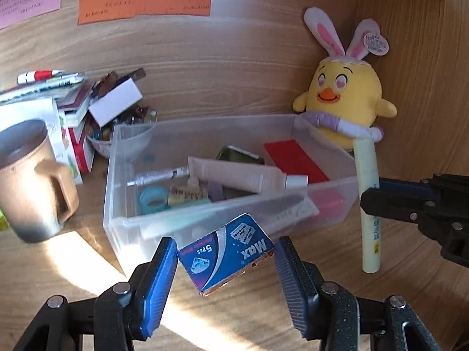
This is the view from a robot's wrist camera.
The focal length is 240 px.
Q1. how long is the small blue razor-blade box at column 225, row 259 actually, not in the image
Give it in millimetres.
A1. 47 mm

Q2. Guess how far the small blue razor-blade box at column 225, row 259 is from the lens. Give it in millimetres.
A2. 117 mm

